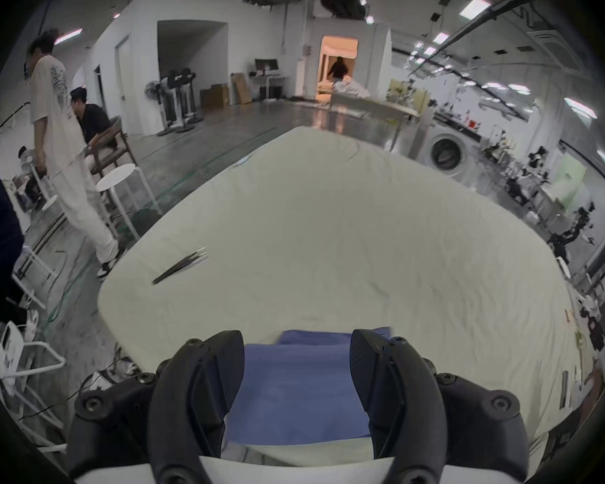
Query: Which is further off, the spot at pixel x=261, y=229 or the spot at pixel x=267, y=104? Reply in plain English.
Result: The farther one is the spot at pixel x=267, y=104.
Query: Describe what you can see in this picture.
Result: A folded blue cloth lies between black gripper fingers on a large table with a pale green cover, in a big workshop-like room with people and equipment in the background.
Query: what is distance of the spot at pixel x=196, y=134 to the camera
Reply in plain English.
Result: 2.51 m from the camera.
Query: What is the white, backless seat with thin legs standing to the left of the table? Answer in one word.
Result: Stool
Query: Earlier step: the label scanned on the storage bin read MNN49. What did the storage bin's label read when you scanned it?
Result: It read MNN49.
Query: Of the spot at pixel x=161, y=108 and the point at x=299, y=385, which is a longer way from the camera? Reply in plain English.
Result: The spot at pixel x=161, y=108 is deeper.
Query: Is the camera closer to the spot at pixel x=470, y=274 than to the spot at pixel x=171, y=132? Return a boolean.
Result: True
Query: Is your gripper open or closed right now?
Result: The gripper is open.
